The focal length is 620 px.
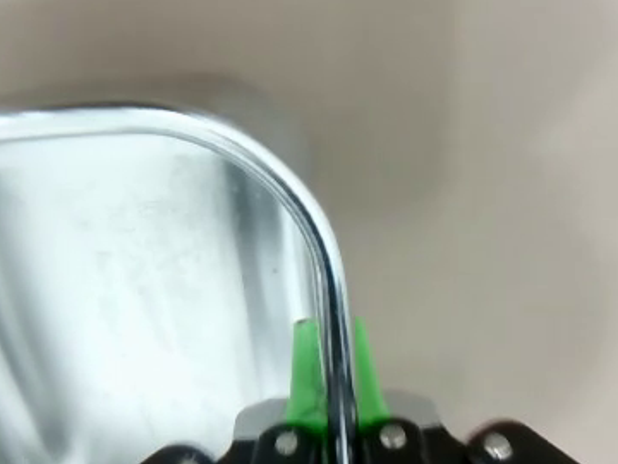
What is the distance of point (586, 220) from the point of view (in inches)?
7.85

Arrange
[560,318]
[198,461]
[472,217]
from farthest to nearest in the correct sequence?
[560,318] > [472,217] > [198,461]

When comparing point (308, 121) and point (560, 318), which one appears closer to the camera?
point (308, 121)

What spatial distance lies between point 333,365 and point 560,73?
0.379ft

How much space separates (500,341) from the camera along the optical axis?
8.96 inches

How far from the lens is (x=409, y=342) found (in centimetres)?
22.9

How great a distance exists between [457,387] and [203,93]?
15.0 cm

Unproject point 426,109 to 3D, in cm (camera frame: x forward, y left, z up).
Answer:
(18.3, -3.5, 3.7)

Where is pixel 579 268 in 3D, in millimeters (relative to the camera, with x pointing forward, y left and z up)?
(210, -97, -14)

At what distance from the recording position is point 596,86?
175 mm

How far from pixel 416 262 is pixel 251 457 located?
0.122 metres

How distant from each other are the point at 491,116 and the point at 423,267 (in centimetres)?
5.8

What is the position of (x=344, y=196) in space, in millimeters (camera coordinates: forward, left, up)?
(199, -11, 11)

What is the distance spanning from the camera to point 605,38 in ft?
0.549

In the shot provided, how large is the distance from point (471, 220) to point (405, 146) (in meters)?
0.035

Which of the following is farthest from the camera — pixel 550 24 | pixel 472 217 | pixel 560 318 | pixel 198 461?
pixel 560 318

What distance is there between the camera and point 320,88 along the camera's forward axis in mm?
181

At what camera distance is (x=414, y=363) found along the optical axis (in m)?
0.235

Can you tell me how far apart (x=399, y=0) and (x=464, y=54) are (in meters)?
0.025

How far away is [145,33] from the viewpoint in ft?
0.570

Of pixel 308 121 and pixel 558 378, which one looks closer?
pixel 308 121

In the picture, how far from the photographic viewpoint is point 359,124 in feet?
0.611
